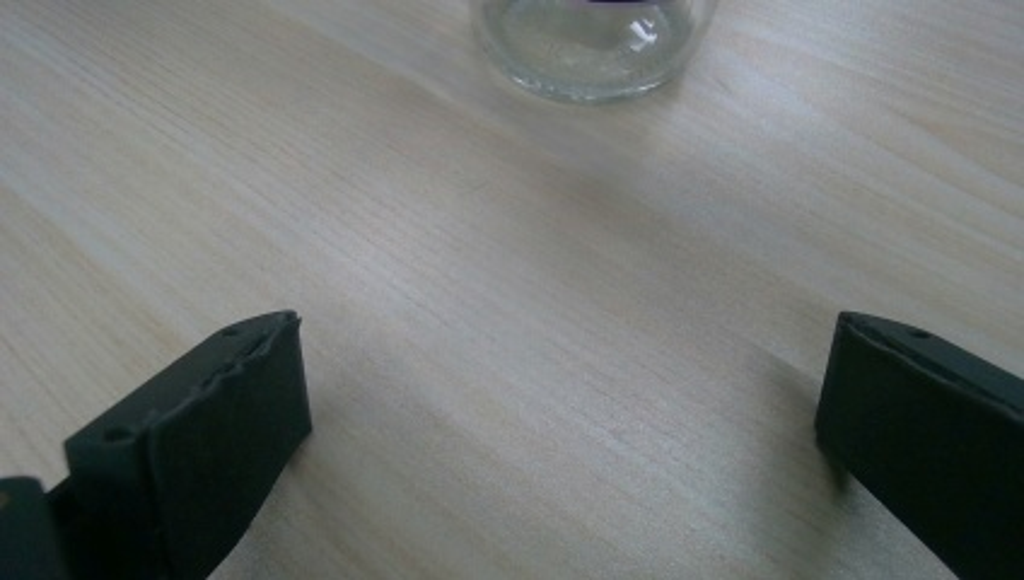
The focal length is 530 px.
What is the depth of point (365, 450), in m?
0.10
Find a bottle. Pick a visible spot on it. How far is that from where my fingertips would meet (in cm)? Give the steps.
Where the fingertips would meet: pixel (552, 320), depth ≈ 11.2 cm
Bottle: pixel (588, 51), depth ≈ 14.1 cm
Forward = object depth - fingertip depth = 14.1 - 11.2 = 2.9 cm
Right of the fingertips ≈ 1.2 cm
Down from the fingertips ≈ -7.1 cm
Total distance = √(forward² + right² + down²) = √(2.9² + 1.2² + (-7.1)²) = 7.8 cm
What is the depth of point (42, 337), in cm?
10.6
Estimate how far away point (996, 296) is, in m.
0.11
